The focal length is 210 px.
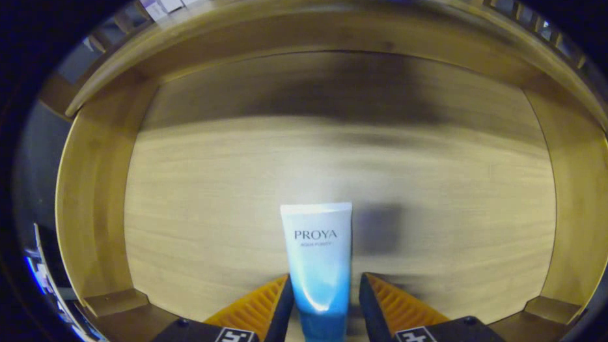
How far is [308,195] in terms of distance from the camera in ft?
0.463

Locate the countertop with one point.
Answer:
(487,16)

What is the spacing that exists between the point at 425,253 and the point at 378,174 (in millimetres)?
74

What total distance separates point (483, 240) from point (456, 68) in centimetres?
19.6

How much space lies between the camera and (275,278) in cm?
13.1

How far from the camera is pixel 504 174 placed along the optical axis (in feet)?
0.382

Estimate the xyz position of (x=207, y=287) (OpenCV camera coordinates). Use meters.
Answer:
(-0.086, 0.106, 0.135)

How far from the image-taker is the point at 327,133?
15.0 cm

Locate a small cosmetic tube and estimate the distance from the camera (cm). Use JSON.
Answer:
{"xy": [318, 271], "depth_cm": 10.0}

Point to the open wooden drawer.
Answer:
(96, 206)

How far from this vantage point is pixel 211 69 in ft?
0.620

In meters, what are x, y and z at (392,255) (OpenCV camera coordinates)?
(0.059, 0.065, 0.121)

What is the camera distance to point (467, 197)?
0.120 metres

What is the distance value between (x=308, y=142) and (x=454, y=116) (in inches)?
4.89

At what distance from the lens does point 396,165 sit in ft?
0.448

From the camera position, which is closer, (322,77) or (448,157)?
(448,157)

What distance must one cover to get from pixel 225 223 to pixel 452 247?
0.563 ft

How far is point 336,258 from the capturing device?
10.0 cm

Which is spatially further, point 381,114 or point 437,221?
point 381,114
